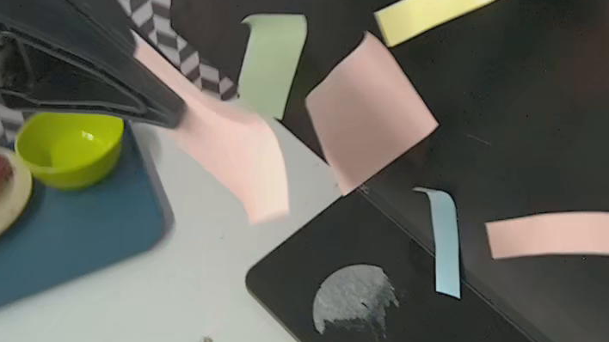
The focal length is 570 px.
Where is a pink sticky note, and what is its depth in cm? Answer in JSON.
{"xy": [373, 119], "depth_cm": 36.4}
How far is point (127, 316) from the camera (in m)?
0.543
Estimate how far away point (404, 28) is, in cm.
33.5
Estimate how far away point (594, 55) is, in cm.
25.8
